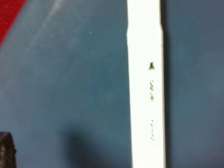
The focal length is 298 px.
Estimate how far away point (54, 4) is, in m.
0.141
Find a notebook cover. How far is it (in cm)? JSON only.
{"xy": [69, 85], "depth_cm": 15.0}
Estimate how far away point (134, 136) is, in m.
0.140
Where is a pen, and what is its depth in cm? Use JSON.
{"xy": [146, 81], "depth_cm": 13.0}
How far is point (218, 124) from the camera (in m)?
0.147
